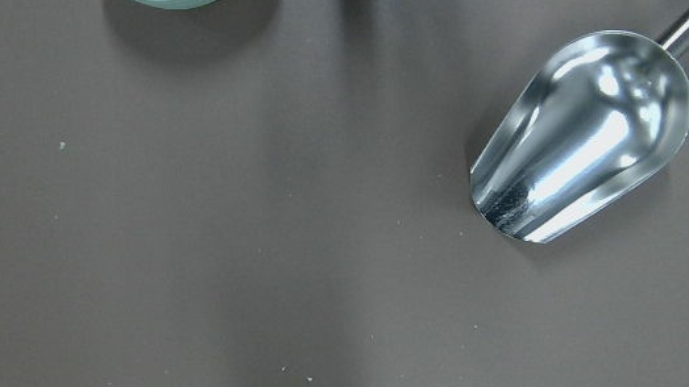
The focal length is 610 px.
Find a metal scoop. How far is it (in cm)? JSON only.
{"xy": [585, 141], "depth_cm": 39.2}
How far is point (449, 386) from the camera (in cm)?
40.6
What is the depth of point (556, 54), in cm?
39.2
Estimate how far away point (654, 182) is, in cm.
40.8
